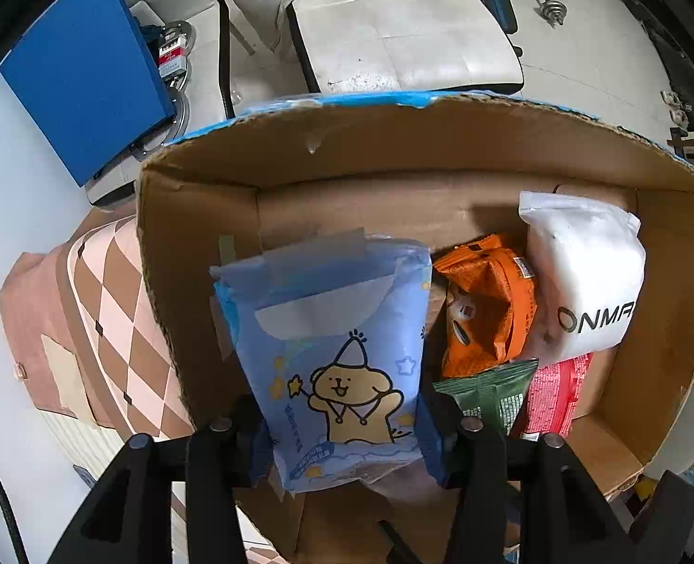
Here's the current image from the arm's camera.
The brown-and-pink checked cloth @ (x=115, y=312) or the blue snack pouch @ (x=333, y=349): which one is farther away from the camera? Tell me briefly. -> The brown-and-pink checked cloth, I'd say.
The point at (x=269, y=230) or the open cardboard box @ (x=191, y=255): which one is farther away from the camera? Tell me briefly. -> The point at (x=269, y=230), I'd say.
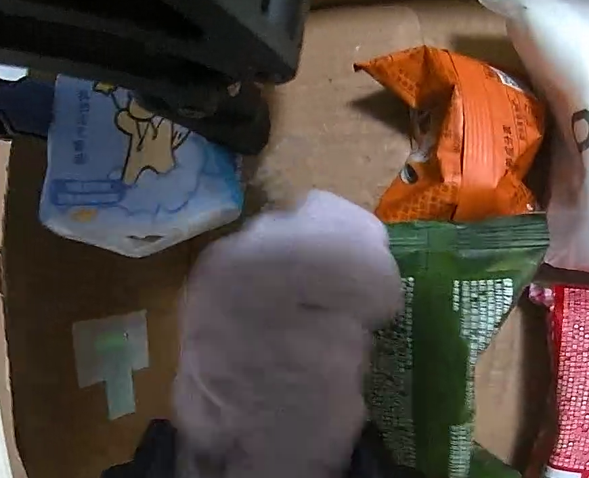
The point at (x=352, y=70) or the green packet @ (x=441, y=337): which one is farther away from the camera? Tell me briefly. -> The point at (x=352, y=70), I'd say.
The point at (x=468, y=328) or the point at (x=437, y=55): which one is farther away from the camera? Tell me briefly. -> The point at (x=437, y=55), I'd say.
